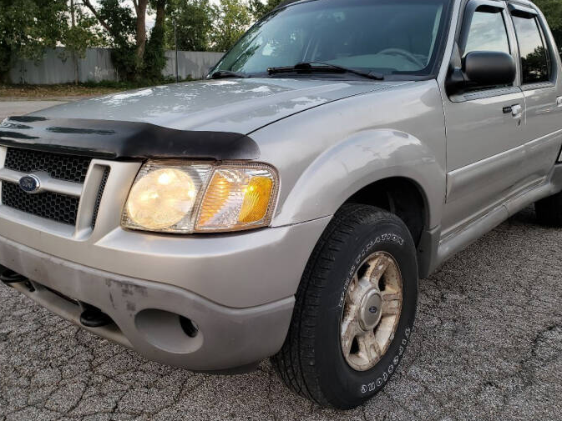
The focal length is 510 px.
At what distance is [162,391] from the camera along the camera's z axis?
2159mm

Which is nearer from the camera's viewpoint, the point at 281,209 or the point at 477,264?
the point at 281,209

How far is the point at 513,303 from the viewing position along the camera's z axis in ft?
9.76

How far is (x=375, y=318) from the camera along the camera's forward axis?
80.4 inches

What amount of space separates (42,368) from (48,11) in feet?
88.5

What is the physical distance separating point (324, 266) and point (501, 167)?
1.68m

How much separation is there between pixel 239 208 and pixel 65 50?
29485 mm

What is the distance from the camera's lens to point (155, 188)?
5.22ft

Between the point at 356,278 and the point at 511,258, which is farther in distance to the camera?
the point at 511,258

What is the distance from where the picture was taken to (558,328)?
2.67 metres

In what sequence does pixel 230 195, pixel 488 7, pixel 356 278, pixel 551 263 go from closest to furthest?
pixel 230 195 < pixel 356 278 < pixel 488 7 < pixel 551 263

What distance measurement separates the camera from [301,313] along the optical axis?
173cm

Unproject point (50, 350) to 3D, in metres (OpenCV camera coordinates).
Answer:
(-1.10, 0.67, 2.46)

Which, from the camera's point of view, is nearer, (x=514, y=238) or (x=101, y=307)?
(x=101, y=307)

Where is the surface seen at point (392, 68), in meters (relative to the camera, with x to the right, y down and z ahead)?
(0.55, -0.71, 2.53)

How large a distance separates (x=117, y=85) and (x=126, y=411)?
29.1 m

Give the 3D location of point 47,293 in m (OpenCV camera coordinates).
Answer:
(-0.93, 0.33, 2.04)

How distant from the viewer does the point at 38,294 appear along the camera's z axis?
81.2 inches

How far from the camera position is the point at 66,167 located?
1771mm

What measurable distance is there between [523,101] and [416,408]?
79.4 inches

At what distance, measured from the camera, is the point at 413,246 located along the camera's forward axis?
2.14 m

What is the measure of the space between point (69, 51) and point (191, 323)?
2940 cm

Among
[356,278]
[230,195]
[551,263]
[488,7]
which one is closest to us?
[230,195]
